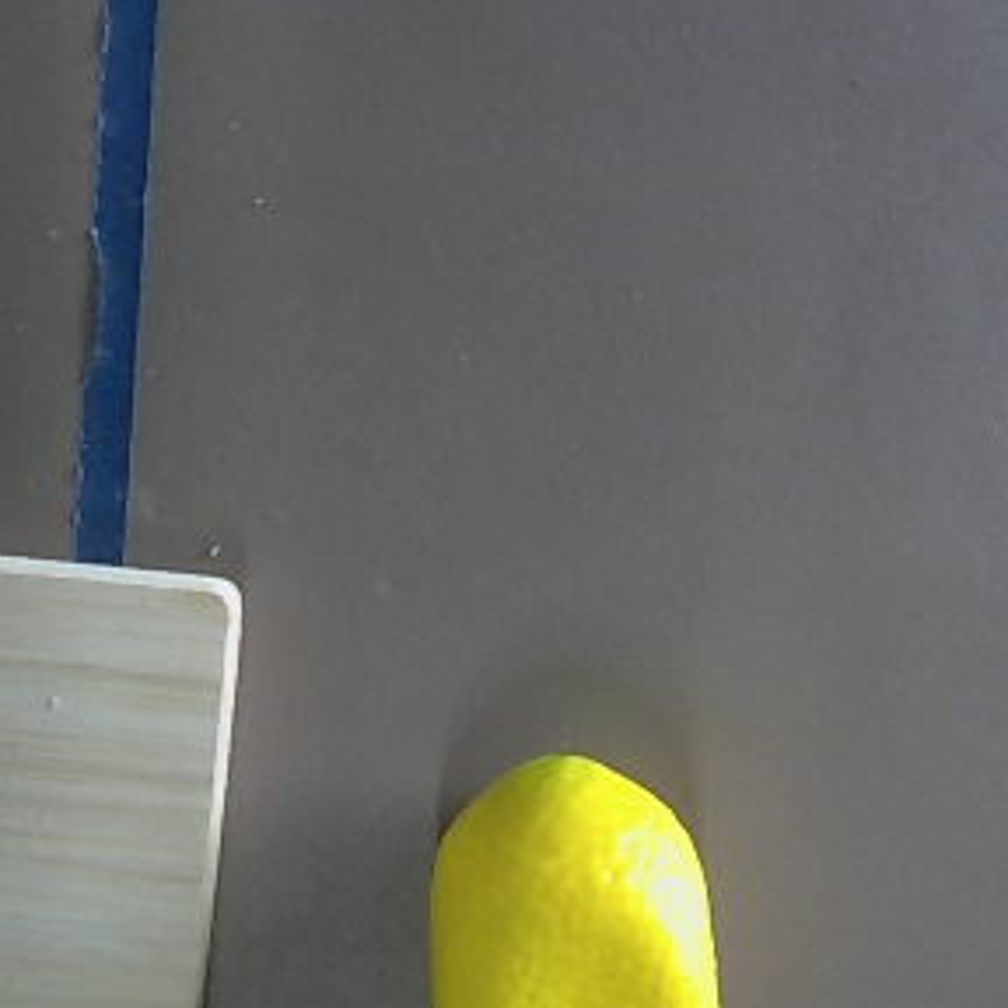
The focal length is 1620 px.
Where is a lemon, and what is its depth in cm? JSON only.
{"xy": [572, 953], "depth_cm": 28.3}
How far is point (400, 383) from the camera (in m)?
0.321
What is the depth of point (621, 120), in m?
0.320
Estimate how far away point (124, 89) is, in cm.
31.7
